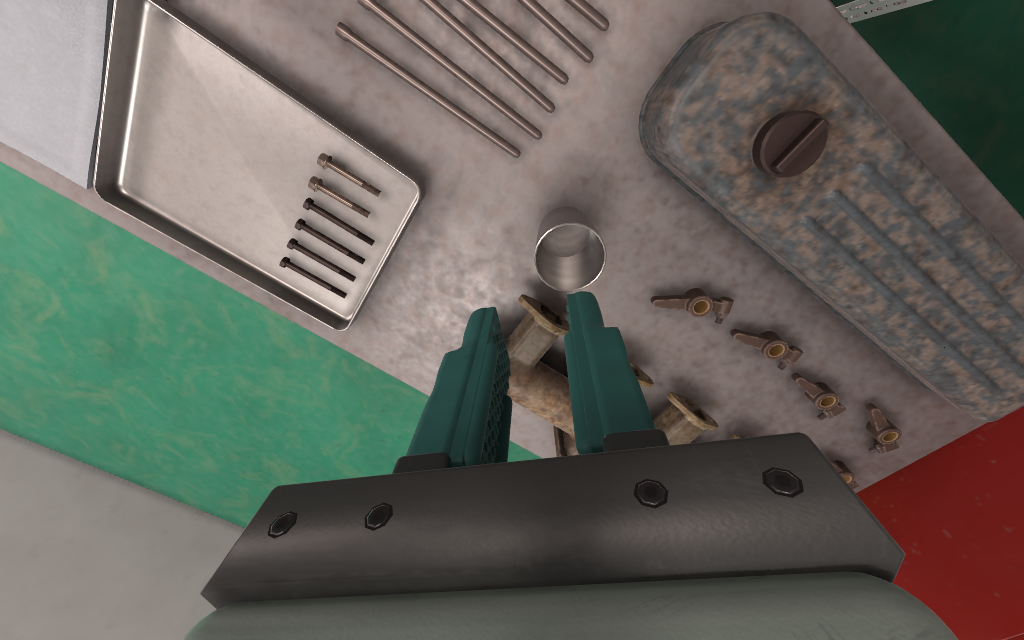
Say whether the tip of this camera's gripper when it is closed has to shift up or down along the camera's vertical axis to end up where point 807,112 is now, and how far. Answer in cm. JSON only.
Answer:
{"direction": "up", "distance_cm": 15.9}

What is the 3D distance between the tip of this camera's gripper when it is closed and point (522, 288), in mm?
319

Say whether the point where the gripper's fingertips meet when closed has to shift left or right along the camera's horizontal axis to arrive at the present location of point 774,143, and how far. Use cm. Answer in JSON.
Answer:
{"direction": "right", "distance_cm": 19.3}

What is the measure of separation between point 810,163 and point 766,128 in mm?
45

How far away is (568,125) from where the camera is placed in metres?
0.38

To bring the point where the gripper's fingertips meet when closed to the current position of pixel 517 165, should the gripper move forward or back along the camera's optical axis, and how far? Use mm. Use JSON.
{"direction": "forward", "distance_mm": 248}

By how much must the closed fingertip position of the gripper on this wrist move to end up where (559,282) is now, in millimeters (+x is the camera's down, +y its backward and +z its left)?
(-42, -232, -38)

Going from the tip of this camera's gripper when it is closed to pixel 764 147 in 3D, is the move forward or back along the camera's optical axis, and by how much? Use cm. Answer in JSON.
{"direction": "forward", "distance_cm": 14.4}

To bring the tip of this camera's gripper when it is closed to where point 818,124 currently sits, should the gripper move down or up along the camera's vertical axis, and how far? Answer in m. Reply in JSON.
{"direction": "up", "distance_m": 0.147}

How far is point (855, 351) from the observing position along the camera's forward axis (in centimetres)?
48.2

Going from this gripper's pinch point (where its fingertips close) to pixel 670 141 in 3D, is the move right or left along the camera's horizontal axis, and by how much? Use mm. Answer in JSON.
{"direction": "right", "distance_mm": 123}

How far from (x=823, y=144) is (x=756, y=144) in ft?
0.15

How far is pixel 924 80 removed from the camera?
973 millimetres

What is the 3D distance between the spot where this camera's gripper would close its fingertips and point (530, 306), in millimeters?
284

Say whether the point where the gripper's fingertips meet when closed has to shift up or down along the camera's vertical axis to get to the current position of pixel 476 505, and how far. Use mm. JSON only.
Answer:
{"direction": "down", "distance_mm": 25}

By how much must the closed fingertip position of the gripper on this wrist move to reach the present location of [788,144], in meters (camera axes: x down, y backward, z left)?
(-0.140, -0.142, -0.203)

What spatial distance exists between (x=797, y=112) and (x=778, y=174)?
4.4 centimetres

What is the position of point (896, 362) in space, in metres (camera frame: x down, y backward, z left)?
(0.053, -0.480, -0.482)

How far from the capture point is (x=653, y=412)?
549mm

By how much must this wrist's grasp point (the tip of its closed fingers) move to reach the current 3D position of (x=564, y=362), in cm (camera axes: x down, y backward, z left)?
(5.3, -36.4, -6.1)
